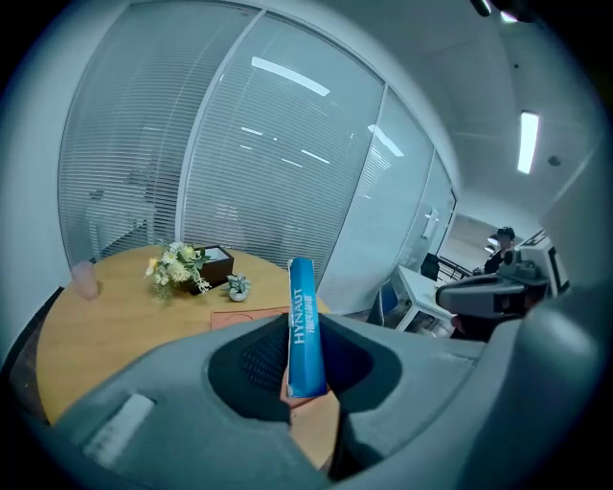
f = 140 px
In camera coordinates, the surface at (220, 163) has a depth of 650 millimetres.
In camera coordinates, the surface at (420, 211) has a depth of 1637 millimetres.
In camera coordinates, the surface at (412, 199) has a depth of 1442 millimetres.
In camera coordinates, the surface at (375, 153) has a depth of 1009 millimetres.
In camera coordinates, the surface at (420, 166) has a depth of 1315 millimetres.
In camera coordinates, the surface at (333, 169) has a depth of 929 millimetres.
